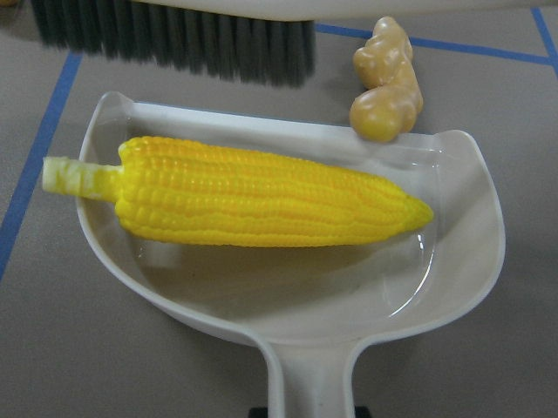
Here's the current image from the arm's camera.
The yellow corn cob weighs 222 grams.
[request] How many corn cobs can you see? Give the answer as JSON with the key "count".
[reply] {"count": 1}
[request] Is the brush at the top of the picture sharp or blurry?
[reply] Blurry
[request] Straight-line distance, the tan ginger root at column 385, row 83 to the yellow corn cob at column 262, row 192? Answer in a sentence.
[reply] They're about 15.2 centimetres apart.
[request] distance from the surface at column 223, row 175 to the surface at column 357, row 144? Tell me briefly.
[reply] Around 12.3 centimetres, point to point.
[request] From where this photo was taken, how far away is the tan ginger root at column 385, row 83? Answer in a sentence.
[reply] It's about 28.8 centimetres away.
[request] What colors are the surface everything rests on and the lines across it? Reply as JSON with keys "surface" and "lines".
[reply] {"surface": "gray", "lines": "blue"}
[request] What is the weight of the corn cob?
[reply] 222 grams
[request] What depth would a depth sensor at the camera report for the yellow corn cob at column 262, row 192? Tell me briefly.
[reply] Around 19.1 centimetres.
